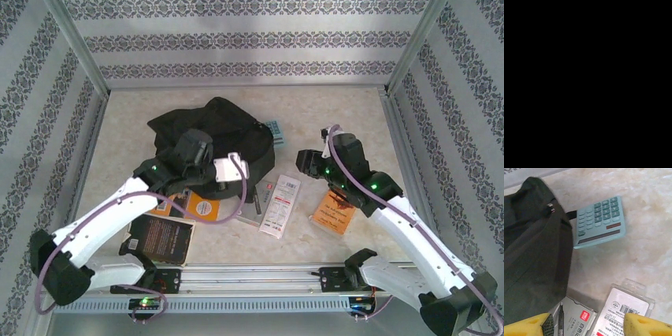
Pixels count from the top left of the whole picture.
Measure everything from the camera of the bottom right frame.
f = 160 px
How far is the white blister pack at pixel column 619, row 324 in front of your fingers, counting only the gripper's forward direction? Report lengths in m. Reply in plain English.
Around 0.15 metres to go.
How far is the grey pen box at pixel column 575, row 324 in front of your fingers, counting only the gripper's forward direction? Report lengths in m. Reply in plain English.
Around 0.15 metres to go.
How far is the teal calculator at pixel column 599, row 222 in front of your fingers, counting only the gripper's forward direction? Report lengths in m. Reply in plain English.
Around 0.31 metres to go.
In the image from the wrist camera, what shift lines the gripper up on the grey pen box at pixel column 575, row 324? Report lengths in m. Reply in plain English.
0.02 metres left and 0.16 metres down should do it.
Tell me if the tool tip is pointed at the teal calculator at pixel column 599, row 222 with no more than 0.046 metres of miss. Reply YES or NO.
YES
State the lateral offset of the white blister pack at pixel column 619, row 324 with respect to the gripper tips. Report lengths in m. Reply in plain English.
For the white blister pack at pixel column 619, row 324: 0.06 metres right.
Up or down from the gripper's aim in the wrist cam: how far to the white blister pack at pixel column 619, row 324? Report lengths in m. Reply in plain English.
Offset is 0.16 metres down.
